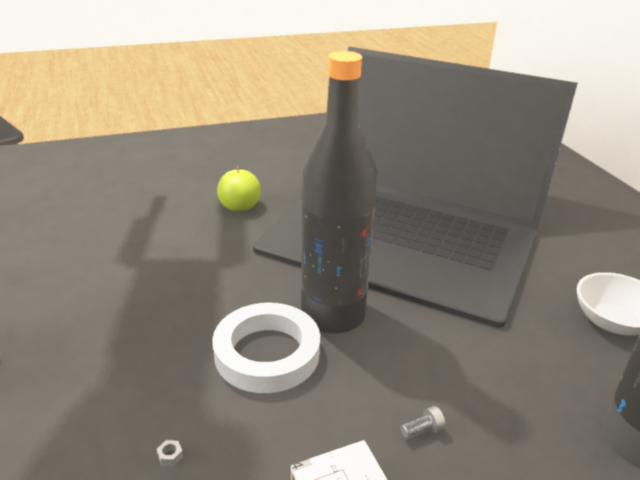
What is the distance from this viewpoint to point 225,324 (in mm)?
653

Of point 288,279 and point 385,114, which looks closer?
point 288,279

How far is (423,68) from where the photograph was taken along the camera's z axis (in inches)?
34.95

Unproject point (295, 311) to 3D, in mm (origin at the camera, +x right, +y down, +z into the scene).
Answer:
(-27, 80, 674)

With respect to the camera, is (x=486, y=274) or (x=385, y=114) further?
(x=385, y=114)

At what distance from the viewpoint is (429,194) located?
0.91m

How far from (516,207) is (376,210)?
19.9cm

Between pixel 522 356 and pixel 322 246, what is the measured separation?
0.25m

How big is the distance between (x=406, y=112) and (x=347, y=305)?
372 mm

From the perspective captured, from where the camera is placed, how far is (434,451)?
0.55m

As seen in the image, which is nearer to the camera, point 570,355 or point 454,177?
point 570,355

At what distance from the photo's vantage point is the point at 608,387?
62.3 centimetres

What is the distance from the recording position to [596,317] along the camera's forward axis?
673mm

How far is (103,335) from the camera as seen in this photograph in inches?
26.35

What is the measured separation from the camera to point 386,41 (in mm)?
4990

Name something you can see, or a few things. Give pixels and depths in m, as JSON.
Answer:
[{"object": "bowl", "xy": [611, 302], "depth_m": 0.732}, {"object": "bolt", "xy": [425, 423], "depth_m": 0.559}]

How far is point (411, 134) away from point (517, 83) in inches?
6.46

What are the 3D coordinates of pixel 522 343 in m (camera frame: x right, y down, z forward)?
(0.227, 0.116, 0.675)
